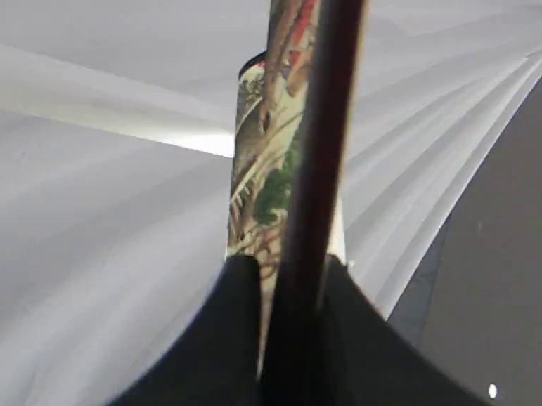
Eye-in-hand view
**Tell me which of the surface at (143,259) and the surface at (245,380) is more distant from the lens.
(A) the surface at (143,259)
(B) the surface at (245,380)**
(A) the surface at (143,259)

**what's the real distance the surface at (114,282) to the surface at (29,74)
(A) 1.0 metres
(B) 1.7 metres
(C) 3.0 metres**
(A) 1.0 metres

**How far does the surface at (89,14) lie from the point of view of this shot?
(A) 1.1 metres
(B) 0.6 metres**
(A) 1.1 metres

**From the camera, how far is the surface at (114,282)?
(A) 1.3 metres
(B) 2.0 metres
(C) 0.8 metres**
(A) 1.3 metres

**Does the surface at (29,74) lie farther from the camera than the surface at (395,260)?
(A) Yes
(B) No**
(B) No

